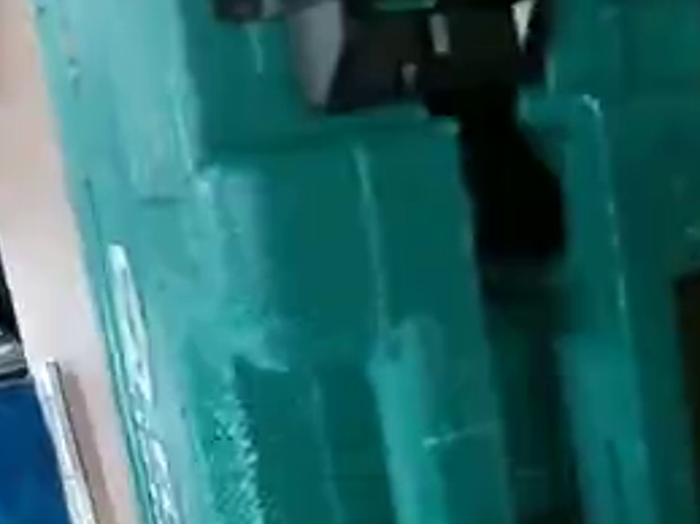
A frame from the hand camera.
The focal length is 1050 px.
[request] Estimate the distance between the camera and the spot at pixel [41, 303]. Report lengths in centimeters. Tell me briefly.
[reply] 108.7 centimeters or so.
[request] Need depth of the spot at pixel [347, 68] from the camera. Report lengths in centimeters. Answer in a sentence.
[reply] The depth is 14.7 centimeters.
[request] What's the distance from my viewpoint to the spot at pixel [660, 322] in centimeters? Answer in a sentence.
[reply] I'd say 16.4 centimeters.
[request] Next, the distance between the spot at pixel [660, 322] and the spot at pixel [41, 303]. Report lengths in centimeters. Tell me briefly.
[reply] Somewhere around 99.2 centimeters.
